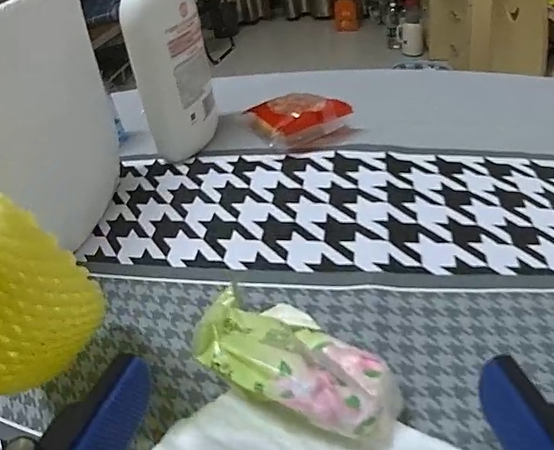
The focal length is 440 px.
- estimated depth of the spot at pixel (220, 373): 5.8 inches
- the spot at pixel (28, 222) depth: 4.4 inches
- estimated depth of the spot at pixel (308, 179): 11.4 inches
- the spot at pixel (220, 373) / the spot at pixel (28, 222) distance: 3.3 inches
